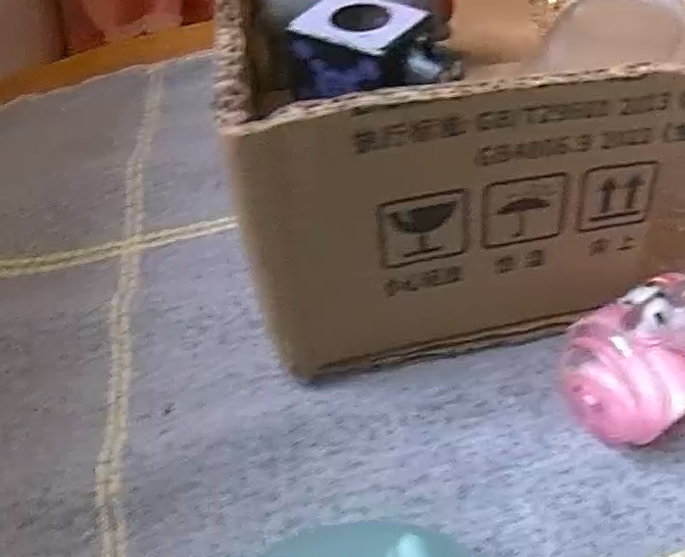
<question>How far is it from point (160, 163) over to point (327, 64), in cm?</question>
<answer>That's roughly 10.3 cm.</answer>
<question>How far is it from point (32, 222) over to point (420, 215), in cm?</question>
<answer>That's roughly 17.1 cm.</answer>
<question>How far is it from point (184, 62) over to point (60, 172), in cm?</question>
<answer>That's roughly 9.9 cm.</answer>
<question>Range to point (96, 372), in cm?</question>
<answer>20.3 cm or so.</answer>
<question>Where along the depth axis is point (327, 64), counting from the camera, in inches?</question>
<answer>Estimated at 8.1 in.</answer>
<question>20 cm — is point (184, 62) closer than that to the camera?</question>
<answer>no</answer>
